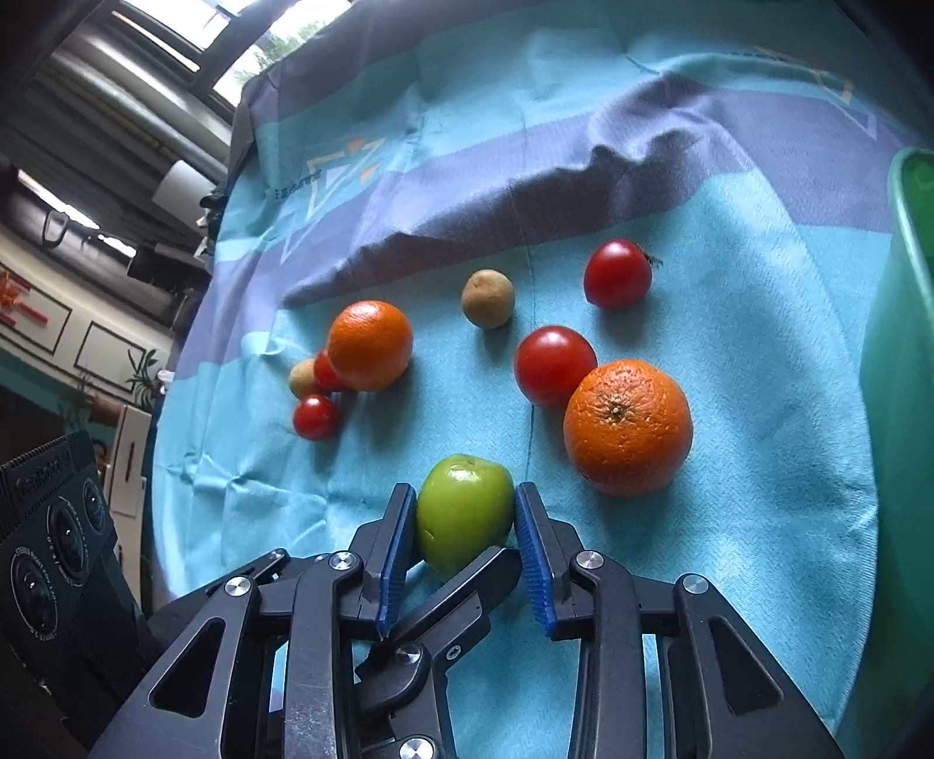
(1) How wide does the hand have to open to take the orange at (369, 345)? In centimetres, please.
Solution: Around 4.2 cm across.
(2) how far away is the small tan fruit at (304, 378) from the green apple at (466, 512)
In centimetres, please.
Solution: Around 14.4 cm, point to point.
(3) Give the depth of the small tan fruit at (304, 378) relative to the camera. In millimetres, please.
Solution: Looks like 201 mm.
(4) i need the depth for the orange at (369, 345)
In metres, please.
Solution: I'd estimate 0.159 m.
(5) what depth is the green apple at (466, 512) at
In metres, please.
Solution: 0.106 m from the camera.
